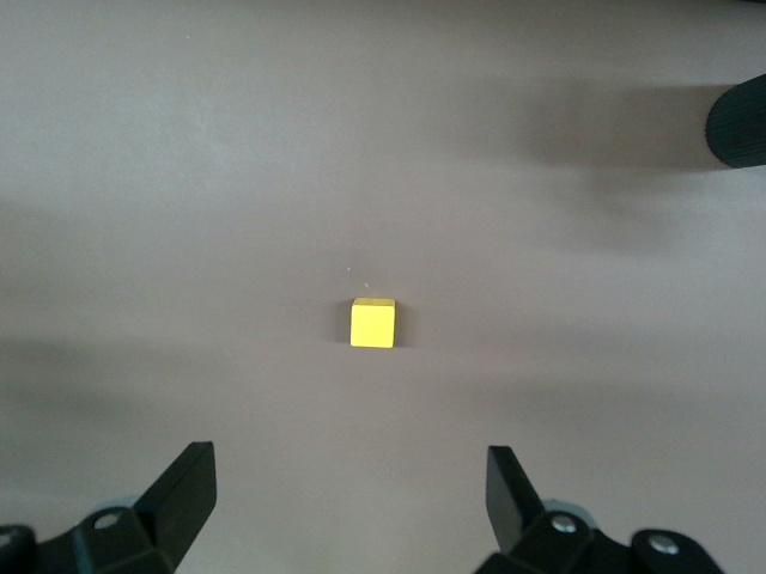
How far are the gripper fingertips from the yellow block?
37 centimetres.
